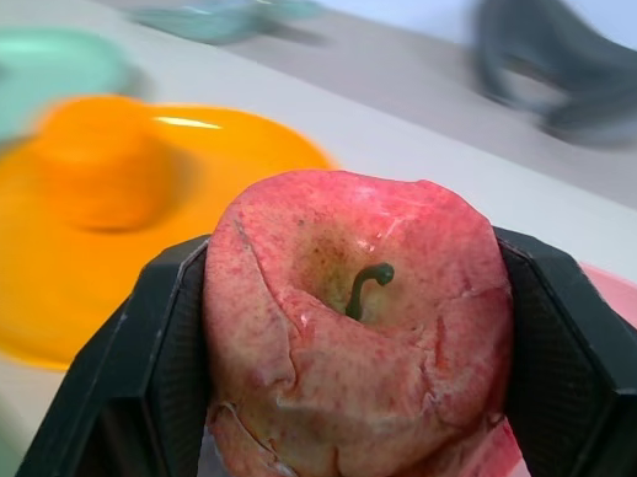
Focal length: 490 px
### How far would I have to move to get from the spot at pixel [253, 301] to the spot at pixel [561, 32] in a straight line?
[A] 247 mm
[B] 441 mm
[C] 138 mm
[D] 786 mm
B

### How far would I have to move to get from the spot at pixel [360, 101] to the spot at pixel [306, 347] in a straight line?
[A] 670 mm
[B] 351 mm
[C] 184 mm
B

### Between the spot at pixel [1, 175] and the spot at pixel [405, 344], what's the distance?
[A] 271 mm
[B] 132 mm
[C] 559 mm
[D] 1153 mm
A

### the camera and the spot at pixel [360, 101] more than 190 mm apart?
[A] Yes
[B] No
A

